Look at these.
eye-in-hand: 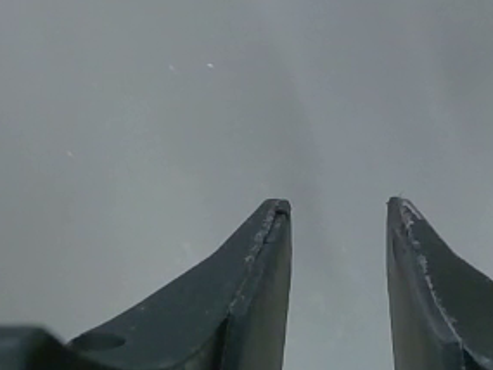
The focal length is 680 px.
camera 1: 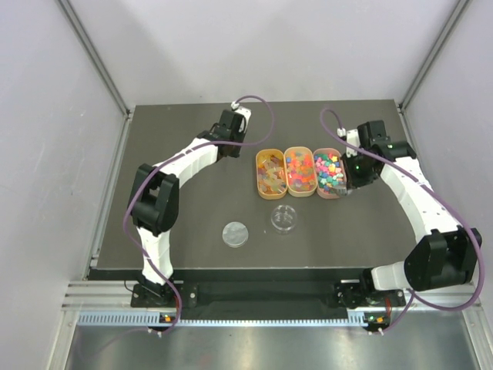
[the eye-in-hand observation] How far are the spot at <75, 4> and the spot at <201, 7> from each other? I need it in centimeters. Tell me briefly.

approx 4.9 cm

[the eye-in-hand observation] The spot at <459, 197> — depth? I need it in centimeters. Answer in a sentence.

I'd estimate 22.1 cm.

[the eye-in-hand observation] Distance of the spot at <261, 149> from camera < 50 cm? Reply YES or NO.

YES.

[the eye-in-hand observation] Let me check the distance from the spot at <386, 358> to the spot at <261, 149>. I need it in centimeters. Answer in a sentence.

I get 8.6 cm.

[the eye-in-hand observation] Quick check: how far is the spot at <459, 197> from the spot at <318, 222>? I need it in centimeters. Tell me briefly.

Somewhere around 4.9 cm.

